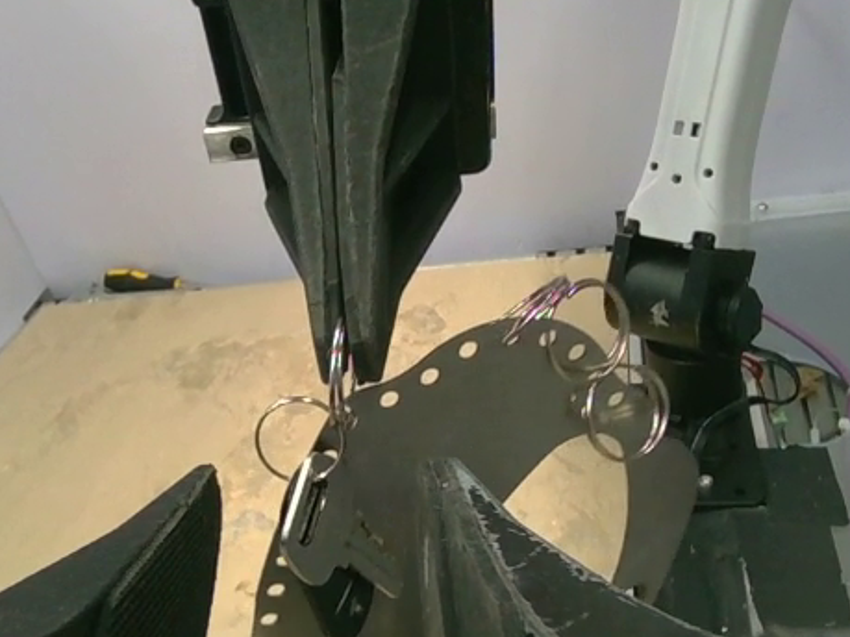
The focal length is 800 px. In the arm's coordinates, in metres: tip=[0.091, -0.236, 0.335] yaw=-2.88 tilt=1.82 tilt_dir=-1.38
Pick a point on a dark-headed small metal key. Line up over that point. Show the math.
Dark-headed small metal key: at (328, 539)
Going straight down, the gripper lands at: (349, 525)
Gap right in the picture ≈ -0.005 m
Gap up in the picture ≈ -0.001 m
Picture right, in the arm's axes = (cos(yaw), sin(yaw)) = (cos(-2.88), sin(-2.88)) = (-0.966, -0.259)
Picture up, in the arm's axes = (-sin(yaw), cos(yaw)) = (0.259, -0.966)
Move = gap right × picture right + gap up × picture up = -0.005 × (-0.966, -0.259) + (-0.001) × (0.259, -0.966) = (0.005, 0.002) m
New position = tip + move = (0.091, -0.236) + (0.005, 0.002) = (0.096, -0.234) m
Length of the move = √(0.005² + 0.002²) = 0.005 m
Lined up to begin with (within 0.02 m)? 0.005 < 0.02, so yes
